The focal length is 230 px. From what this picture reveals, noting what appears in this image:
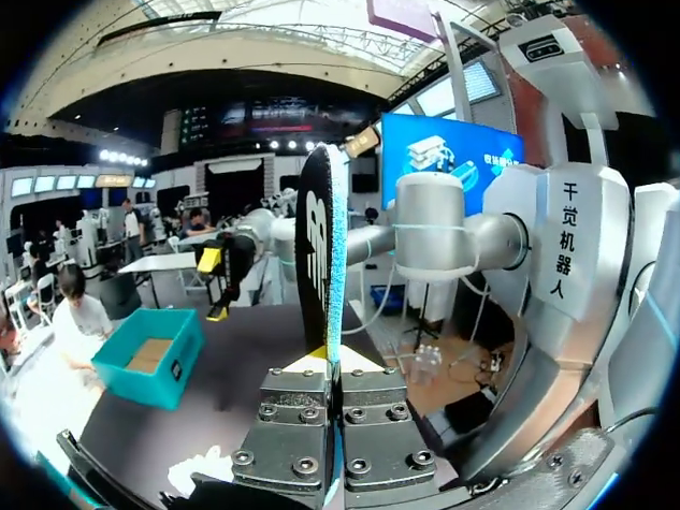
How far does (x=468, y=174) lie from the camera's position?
121.0 cm

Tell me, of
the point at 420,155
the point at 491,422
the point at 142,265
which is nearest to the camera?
the point at 491,422

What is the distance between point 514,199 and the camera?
1.291ft

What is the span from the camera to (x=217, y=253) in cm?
30.4

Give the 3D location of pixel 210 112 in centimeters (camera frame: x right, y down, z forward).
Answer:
(-353.6, -394.6, 456.8)

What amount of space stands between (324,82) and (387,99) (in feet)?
5.656

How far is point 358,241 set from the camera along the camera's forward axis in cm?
58.8

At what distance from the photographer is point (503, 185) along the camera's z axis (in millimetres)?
423

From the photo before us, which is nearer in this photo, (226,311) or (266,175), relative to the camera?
(226,311)

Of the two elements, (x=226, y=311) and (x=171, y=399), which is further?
(x=171, y=399)

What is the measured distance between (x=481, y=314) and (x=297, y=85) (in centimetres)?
634.4

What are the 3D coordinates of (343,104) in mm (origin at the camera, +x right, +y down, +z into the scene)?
(96, -4008, 5108)

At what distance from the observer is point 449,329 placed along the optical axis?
6.310 ft

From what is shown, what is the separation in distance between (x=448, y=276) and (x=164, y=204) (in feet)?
24.060

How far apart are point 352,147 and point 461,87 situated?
197.40 inches

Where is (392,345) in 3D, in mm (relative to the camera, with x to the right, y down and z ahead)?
(491, 836, 1959)

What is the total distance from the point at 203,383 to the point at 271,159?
5.847 meters

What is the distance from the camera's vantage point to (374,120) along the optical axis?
521.5 centimetres

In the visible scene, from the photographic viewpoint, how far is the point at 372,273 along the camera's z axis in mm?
3756

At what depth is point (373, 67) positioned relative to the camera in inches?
159.31

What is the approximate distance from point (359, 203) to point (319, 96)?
126.87 inches

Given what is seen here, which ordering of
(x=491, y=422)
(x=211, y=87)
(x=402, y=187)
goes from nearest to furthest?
(x=402, y=187) → (x=491, y=422) → (x=211, y=87)

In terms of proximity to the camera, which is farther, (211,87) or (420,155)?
(211,87)
